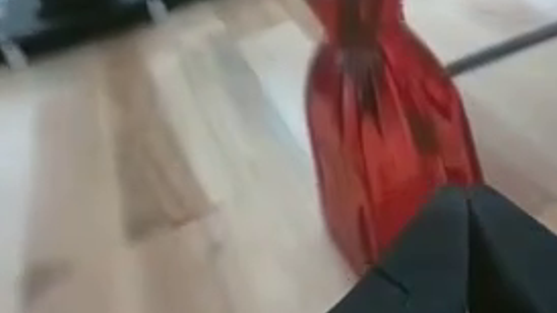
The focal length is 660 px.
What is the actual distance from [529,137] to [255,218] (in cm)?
12.6

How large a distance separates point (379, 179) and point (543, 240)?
0.140 meters

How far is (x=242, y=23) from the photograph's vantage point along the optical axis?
0.491 metres

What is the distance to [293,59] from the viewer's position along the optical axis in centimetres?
41.5

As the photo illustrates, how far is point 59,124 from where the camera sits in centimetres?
42.6

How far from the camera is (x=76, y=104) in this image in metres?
0.443

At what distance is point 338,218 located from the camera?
0.804ft

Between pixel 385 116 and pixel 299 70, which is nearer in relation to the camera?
pixel 385 116

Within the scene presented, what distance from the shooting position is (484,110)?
311 millimetres

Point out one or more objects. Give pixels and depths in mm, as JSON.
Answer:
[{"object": "red vase", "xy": [389, 124], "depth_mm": 215}]

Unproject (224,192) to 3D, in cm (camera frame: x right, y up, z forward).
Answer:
(-2.3, -1.6, 31.6)

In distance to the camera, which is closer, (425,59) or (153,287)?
(425,59)

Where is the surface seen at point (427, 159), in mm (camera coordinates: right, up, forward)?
(50, -1, 219)

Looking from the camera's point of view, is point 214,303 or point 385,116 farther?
point 214,303

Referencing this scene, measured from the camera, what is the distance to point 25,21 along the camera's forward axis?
0.536 metres

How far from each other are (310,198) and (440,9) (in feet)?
0.645

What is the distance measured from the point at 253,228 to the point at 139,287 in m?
0.049

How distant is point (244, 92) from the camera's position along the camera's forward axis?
1.303 feet
